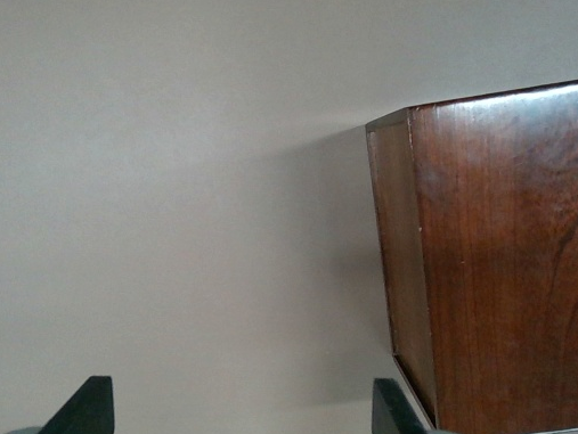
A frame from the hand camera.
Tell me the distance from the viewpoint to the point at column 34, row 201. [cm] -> 62cm
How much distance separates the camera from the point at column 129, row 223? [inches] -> 25in
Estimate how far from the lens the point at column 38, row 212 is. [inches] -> 25in
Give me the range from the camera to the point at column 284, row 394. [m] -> 0.66m
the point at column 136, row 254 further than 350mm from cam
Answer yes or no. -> yes
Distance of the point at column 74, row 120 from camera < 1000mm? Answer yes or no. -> yes
